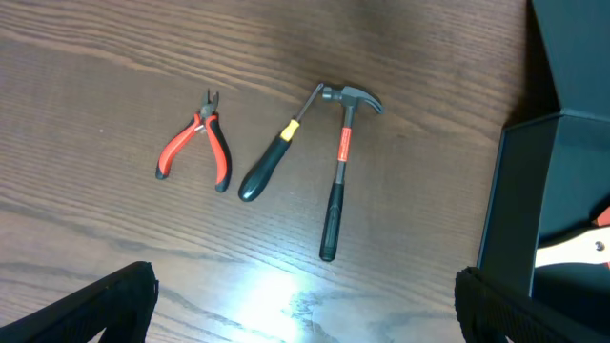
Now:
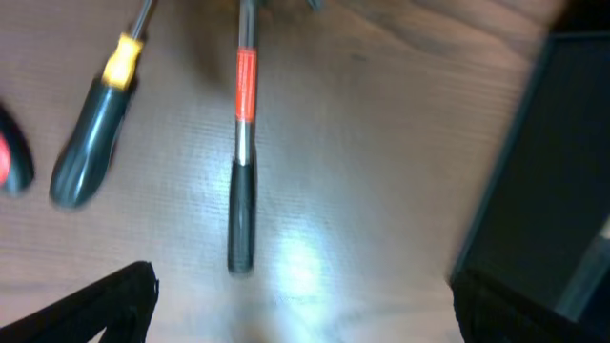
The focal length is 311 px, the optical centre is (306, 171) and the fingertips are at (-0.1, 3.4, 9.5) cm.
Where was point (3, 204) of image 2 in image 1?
[215, 194]
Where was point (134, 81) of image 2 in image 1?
[291, 140]
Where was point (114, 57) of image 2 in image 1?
[287, 128]
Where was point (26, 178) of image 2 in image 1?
[227, 183]
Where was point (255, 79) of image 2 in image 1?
[349, 142]
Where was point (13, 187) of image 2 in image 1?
[221, 186]
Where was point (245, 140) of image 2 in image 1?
[340, 170]
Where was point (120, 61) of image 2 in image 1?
[289, 130]
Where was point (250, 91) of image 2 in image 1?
[346, 146]
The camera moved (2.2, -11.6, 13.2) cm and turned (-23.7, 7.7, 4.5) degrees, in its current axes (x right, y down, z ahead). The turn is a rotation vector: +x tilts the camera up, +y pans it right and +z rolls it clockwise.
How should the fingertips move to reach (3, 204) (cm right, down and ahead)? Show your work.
In image 1: (215, 194)
Lens distortion: small
Corrected for the turn = (215, 194) rotated by (23.7, -7.7, -4.5) degrees = (157, 69)
Disparity in x = 157 - 3 = 154 px
Pixels from centre = 157 - 306 = -149 px
Depth = (focal length * move right - pixels from centre * move ahead) / disparity = (311 * 2.2 - (-149) * 13.2) / 154 = (684.2 - (-1966.8)) / 154 = 2651 / 154 = 17.2 cm
Right of the camera ~ -17.0 cm
Down from the camera ~ 1.8 cm
From the fingertips = (right, down, depth) - fingertips = (-17.0, 1.8, 17.2) - (-0.1, 3.4, 9.5) = (-16.9, -1.6, 7.7) cm
Between the fingers? no
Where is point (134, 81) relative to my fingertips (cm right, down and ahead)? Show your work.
In image 1: (291, 140)
Lens distortion: small
Corrected for the turn = (291, 140) rotated by (23.7, -7.7, -4.5) degrees = (234, -3)
Disparity in x = 234 - 134 = 100 px
Pixels from centre = 234 - 306 = -72 px
Depth = (focal length * move right - pixels from centre * move ahead) / disparity = (311 * 2.2 - (-72) * 13.2) / 100 = (684.2 - (-950.4)) / 100 = 1634.6 / 100 = 16.3 cm
Right of the camera = (x - centre x) * depth / focal length = (134 - 306) * 16.3 / 311 = -9.0 cm
Down from the camera = (y - centre y) * depth / focal length = (81 - 171) * 16.3 / 311 = -4.7 cm
From the fingertips = (right, down, depth) - fingertips = (-9.0, -4.7, 16.3) - (-0.1, 3.4, 9.5) = (-8.9, -8.1, 6.8) cm
Between the fingers? no
